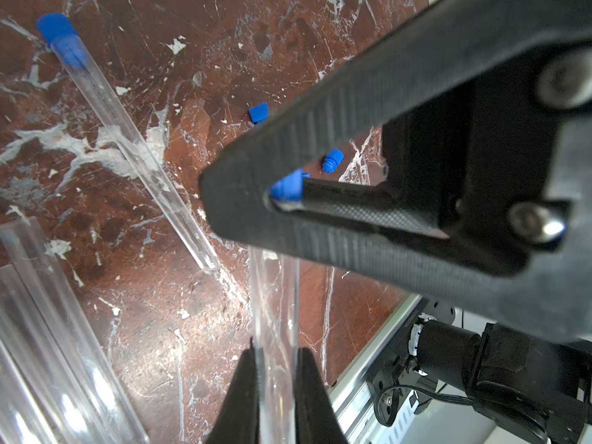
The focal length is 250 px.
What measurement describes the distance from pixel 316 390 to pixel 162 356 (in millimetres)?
137

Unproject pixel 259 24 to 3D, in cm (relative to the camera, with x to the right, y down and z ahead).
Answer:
(-3.1, -15.7, 20.9)

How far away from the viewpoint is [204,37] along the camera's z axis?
7.10 inches

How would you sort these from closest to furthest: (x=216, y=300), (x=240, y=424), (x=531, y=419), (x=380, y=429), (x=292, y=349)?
(x=240, y=424) < (x=292, y=349) < (x=216, y=300) < (x=531, y=419) < (x=380, y=429)

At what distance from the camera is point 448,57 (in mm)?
38

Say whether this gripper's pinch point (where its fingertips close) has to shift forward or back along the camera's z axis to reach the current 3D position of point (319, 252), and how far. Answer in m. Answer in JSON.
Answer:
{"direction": "back", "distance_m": 0.040}

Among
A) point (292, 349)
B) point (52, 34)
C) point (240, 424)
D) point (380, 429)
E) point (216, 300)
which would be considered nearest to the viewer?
point (240, 424)

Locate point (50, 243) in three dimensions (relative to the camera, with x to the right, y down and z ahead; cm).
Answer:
(-13.5, 1.1, 12.7)

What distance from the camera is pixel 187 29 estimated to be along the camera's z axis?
0.173 meters

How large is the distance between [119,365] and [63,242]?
0.252ft

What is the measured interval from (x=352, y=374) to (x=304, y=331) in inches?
3.48

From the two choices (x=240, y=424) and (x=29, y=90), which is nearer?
(x=240, y=424)

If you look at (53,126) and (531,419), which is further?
(531,419)

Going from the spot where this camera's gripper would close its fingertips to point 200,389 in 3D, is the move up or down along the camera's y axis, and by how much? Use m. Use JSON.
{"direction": "down", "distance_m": 0.064}

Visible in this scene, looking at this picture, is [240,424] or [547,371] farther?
[547,371]

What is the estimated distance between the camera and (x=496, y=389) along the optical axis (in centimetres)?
24.2

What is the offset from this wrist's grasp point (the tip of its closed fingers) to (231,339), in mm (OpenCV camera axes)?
(-44, 36, 96)

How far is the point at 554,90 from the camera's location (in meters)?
0.041

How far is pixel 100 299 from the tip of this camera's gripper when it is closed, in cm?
11.9

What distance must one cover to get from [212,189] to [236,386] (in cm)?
5.5

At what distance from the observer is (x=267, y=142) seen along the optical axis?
0.163 feet

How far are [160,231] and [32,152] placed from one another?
0.245 ft

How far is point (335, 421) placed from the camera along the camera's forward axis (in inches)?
2.53

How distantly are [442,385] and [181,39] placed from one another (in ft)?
1.523

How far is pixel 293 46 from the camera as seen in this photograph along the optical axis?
9.09 inches

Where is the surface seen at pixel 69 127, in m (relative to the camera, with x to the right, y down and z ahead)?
(-0.129, -0.050, 0.132)

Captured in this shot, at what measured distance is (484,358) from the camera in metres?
0.263
